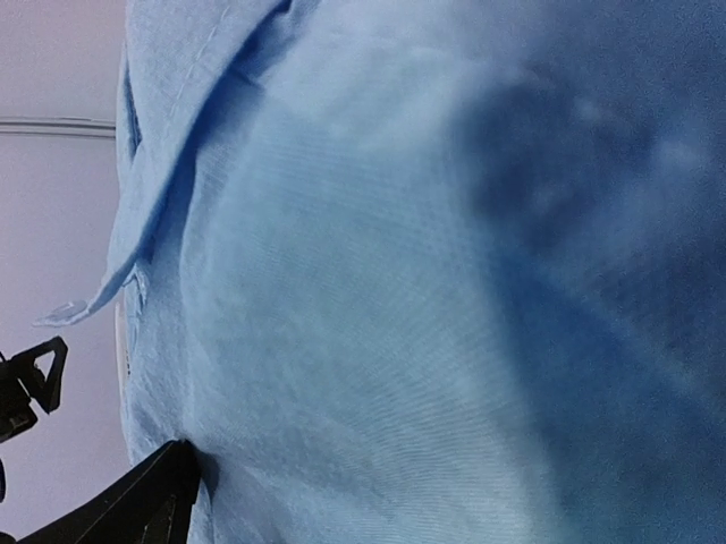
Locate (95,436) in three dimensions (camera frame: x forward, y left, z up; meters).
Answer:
(0.605, 0.507, -0.330)

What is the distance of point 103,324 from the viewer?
0.651 meters

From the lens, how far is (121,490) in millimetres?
64

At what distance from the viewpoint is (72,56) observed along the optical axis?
1.384ft

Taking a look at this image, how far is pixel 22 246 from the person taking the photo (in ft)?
1.868

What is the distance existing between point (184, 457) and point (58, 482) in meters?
0.795

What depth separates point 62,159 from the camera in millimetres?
629

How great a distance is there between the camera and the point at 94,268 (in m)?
0.653

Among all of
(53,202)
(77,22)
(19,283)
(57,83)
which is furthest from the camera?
(53,202)

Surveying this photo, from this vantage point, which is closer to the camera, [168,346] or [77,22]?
[168,346]

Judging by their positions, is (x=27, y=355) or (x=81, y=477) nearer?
(x=27, y=355)

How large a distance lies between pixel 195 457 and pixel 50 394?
313mm

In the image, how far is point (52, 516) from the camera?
0.509 metres

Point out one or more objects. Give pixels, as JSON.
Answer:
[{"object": "light blue cloth", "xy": [373, 283]}]

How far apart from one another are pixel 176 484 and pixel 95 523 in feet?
0.091

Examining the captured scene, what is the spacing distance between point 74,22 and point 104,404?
66.4cm

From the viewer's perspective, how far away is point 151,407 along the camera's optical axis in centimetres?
10.2

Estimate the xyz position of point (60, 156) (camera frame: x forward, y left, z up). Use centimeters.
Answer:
(62.6, 60.3, 23.1)
